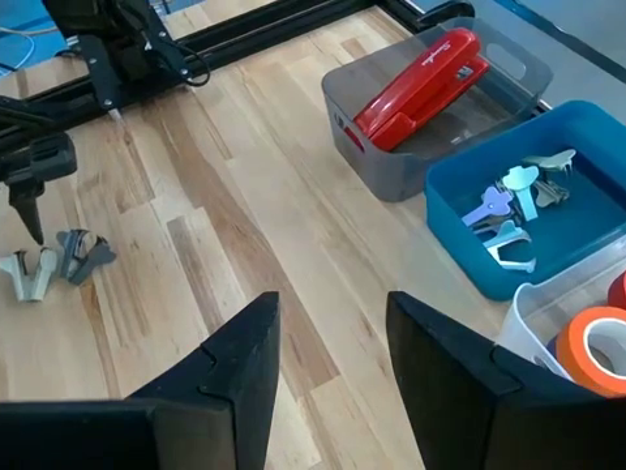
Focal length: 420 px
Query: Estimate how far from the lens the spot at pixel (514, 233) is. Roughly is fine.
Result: 378mm
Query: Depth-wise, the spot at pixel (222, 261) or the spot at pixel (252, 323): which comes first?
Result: The spot at pixel (252, 323)
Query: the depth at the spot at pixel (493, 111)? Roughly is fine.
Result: 488mm
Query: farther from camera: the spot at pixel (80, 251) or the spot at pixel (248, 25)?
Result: The spot at pixel (248, 25)
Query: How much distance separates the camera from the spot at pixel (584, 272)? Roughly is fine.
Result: 360mm
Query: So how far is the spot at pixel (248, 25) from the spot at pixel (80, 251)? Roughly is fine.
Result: 412mm
